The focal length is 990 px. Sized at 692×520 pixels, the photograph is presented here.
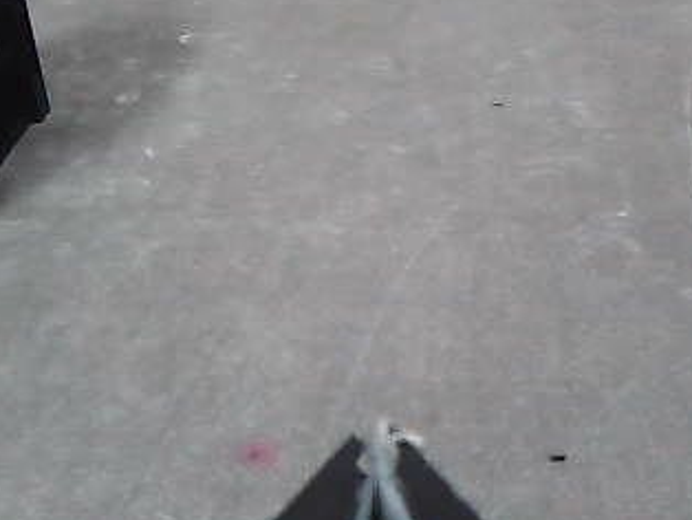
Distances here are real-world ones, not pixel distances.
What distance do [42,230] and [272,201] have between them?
0.091m

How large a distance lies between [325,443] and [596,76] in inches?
11.56

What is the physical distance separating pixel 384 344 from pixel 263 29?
11.69 inches

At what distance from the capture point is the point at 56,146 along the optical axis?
462 mm

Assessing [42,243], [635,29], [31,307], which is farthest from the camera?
[635,29]

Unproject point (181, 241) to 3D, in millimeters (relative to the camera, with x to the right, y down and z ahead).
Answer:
(-64, -7, 391)

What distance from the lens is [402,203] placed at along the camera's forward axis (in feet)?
1.344

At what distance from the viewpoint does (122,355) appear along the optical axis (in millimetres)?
332

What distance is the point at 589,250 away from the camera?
376 millimetres

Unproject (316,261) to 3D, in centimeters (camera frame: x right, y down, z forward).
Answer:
(-1.1, 0.0, 37.5)

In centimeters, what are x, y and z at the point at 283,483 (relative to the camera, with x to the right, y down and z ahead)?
(-1.8, 6.4, 28.2)

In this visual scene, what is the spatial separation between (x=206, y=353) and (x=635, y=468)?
0.142 metres

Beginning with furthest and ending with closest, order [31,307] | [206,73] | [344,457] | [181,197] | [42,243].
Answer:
[206,73]
[181,197]
[42,243]
[31,307]
[344,457]

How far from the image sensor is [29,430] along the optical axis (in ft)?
0.997

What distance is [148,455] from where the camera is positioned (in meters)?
0.294

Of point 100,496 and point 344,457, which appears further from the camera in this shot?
point 100,496

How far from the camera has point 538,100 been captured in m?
0.488

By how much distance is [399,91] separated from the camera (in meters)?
0.500

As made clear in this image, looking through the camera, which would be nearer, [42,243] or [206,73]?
[42,243]

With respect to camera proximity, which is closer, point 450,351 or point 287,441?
point 287,441

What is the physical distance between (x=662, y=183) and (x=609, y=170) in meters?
0.023

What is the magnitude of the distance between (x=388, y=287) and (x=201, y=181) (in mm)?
113

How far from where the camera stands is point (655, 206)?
401 millimetres
